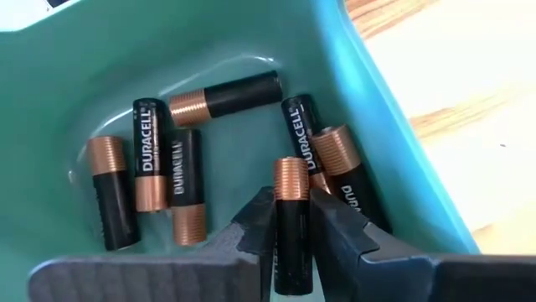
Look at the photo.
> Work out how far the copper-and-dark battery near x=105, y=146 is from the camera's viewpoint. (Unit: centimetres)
11.4 cm
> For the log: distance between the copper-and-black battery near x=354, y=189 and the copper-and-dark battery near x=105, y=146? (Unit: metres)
0.104 m
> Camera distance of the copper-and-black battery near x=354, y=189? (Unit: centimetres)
10.5 cm
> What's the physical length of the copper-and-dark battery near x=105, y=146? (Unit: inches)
1.9 in
